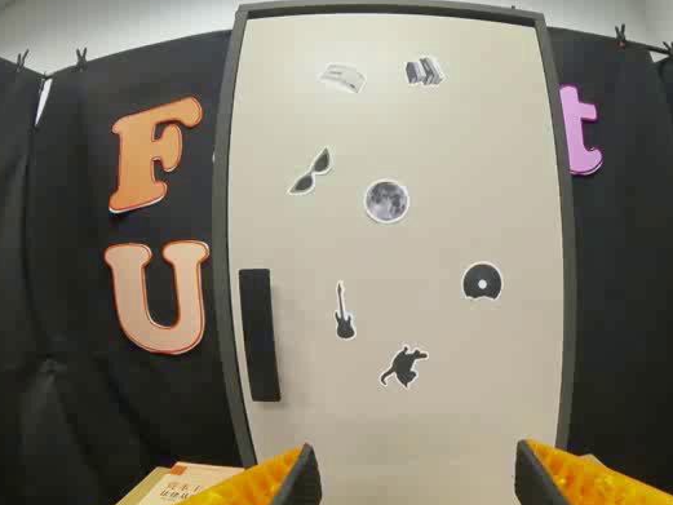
Would you say the black vertical handle seen at column 258, row 333 or the spot at pixel column 621, row 323 is farther from the camera? Use a full sentence.
Comparing how far the black vertical handle seen at column 258, row 333 and the spot at pixel column 621, row 323 are from the camera, the farther is the spot at pixel column 621, row 323.

Would you say the shoe cabinet seen at column 398, row 181 or the cardboard box seen at column 178, row 488 is farther from the camera? Use a full sentence.
Comparing how far the shoe cabinet seen at column 398, row 181 and the cardboard box seen at column 178, row 488 are from the camera, the farther is the cardboard box.

Would you say the spot at pixel column 163, row 442 or the spot at pixel column 558, row 438 is farther from the camera? Use a full sentence.
Comparing how far the spot at pixel column 163, row 442 and the spot at pixel column 558, row 438 are from the camera, the farther is the spot at pixel column 163, row 442.

Would you say the spot at pixel column 468, row 240 or the spot at pixel column 620, row 422 is farther from the camera? Use a full sentence.
Comparing how far the spot at pixel column 468, row 240 and the spot at pixel column 620, row 422 are from the camera, the farther is the spot at pixel column 620, row 422.

Would you say the spot at pixel column 220, row 240 or the spot at pixel column 151, row 89 is farther from the camera? Use a full sentence.
Comparing how far the spot at pixel column 220, row 240 and the spot at pixel column 151, row 89 are from the camera, the farther is the spot at pixel column 151, row 89.

Please give distance of the shoe cabinet seen at column 398, row 181 from the cardboard box seen at column 178, row 488. Answer in mm. Use a full sentence.
The real-world distance between the shoe cabinet seen at column 398, row 181 and the cardboard box seen at column 178, row 488 is approximately 851 mm.

